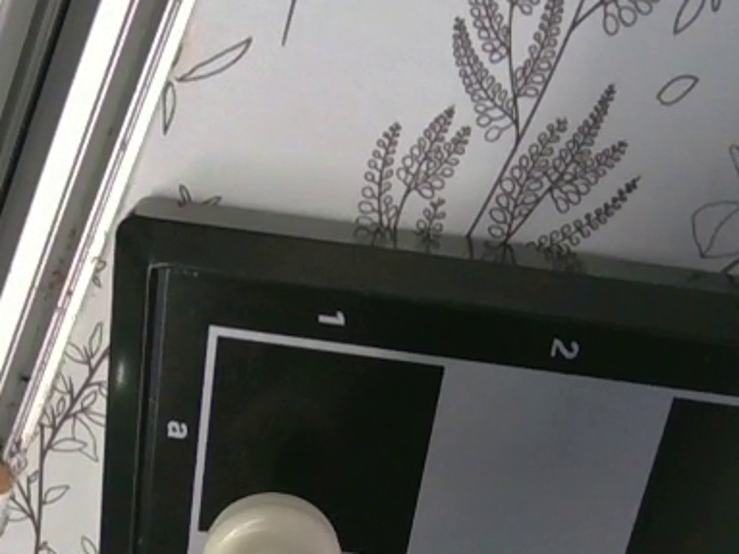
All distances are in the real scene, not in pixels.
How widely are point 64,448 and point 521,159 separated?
87mm

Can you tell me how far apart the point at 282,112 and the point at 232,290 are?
2.8cm

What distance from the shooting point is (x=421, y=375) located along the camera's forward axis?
4.55 inches

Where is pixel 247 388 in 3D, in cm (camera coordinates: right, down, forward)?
(-1.7, 1.6, 11.5)

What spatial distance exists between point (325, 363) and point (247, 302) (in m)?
0.01

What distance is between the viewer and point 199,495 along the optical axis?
11.9cm

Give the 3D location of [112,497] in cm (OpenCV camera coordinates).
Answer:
(-3.9, 3.3, 12.0)

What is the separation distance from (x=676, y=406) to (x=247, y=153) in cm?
7.0

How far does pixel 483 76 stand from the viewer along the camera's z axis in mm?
121

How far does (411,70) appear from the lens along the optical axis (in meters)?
0.12

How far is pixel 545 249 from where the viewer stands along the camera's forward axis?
0.13 m

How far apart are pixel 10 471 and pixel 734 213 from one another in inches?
4.82

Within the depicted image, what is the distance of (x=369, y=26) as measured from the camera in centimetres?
11.9

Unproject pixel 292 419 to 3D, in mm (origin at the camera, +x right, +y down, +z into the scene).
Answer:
(-11, 20, 117)

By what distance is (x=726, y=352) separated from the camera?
116 mm

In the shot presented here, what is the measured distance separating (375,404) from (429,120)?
1.62 inches

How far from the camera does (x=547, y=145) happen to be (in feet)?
0.41

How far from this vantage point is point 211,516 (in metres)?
0.12
